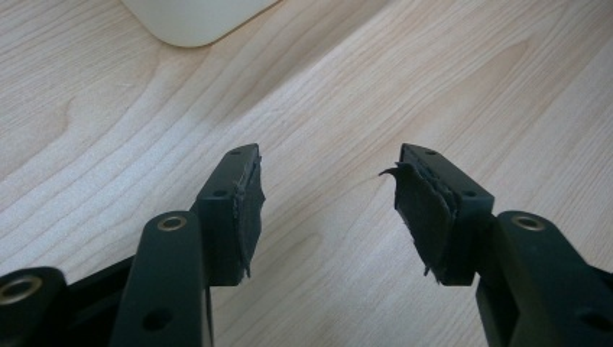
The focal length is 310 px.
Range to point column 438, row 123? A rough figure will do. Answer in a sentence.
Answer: Point column 438, row 123 sits about 181 mm away.
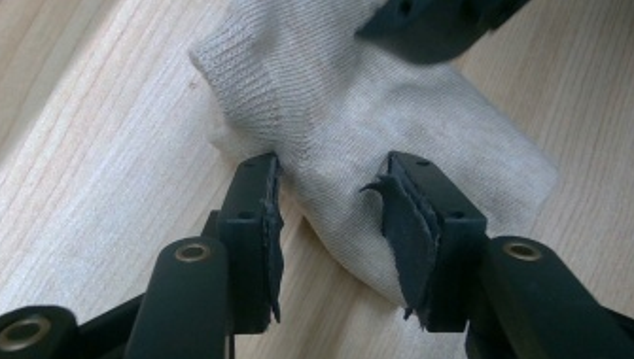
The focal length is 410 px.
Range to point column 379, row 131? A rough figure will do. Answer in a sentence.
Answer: Point column 379, row 131 sits about 111 mm away.
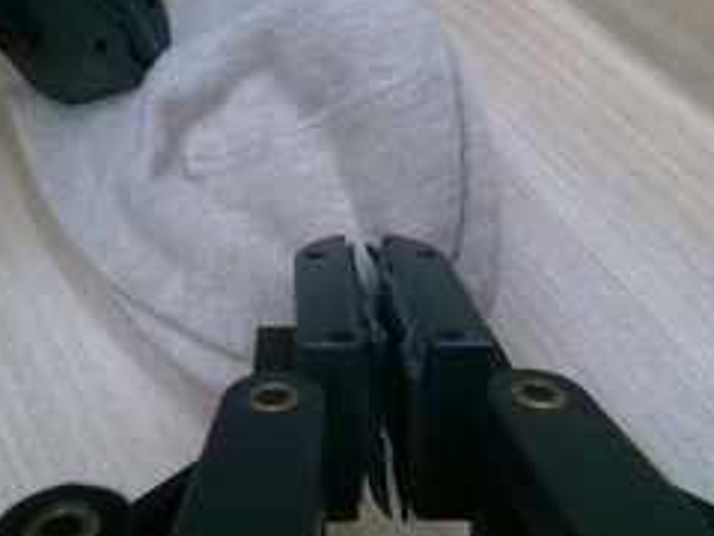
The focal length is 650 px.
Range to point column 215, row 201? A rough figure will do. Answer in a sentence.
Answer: Point column 215, row 201 sits about 112 mm away.
